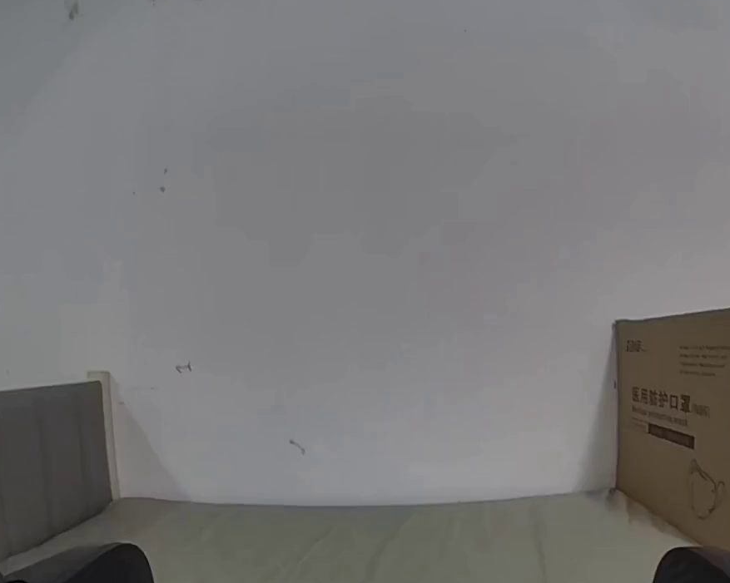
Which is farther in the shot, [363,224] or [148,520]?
[363,224]

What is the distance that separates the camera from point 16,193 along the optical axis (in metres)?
1.411

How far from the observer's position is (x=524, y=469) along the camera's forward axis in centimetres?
121.0

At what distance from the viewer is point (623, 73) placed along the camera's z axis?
1340 millimetres

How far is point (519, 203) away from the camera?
130.5cm

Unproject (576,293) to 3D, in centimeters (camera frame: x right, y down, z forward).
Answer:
(60.2, 0.1, 126.3)

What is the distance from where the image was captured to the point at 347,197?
52.65 inches

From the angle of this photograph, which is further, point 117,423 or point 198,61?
point 198,61

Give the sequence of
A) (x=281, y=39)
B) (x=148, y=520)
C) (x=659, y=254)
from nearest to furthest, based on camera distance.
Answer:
1. (x=148, y=520)
2. (x=659, y=254)
3. (x=281, y=39)

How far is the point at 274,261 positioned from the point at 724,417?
117.3 cm

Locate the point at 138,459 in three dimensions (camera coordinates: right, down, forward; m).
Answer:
(-0.696, 0.494, 1.276)

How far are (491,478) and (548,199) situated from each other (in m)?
0.823

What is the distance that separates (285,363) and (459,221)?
0.627 meters

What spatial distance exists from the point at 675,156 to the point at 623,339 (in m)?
0.663

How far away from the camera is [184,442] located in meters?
1.278

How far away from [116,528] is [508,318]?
117.8 centimetres

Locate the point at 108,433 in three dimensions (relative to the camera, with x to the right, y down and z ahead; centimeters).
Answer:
(-78.7, 41.5, 126.7)

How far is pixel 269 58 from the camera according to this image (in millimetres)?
1417

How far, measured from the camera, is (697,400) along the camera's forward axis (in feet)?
2.662

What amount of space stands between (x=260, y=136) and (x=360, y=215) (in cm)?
40.2

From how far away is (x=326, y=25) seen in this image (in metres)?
1.422

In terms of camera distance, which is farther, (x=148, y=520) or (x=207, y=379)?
(x=207, y=379)

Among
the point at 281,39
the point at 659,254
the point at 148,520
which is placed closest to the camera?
the point at 148,520
